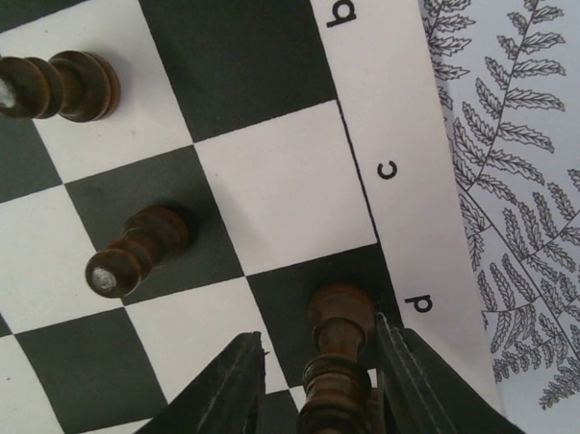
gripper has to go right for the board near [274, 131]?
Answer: no
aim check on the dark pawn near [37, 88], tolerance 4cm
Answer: no
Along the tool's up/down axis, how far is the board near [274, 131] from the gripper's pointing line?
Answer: up 4.5cm
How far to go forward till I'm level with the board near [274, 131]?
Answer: approx. 2.6cm
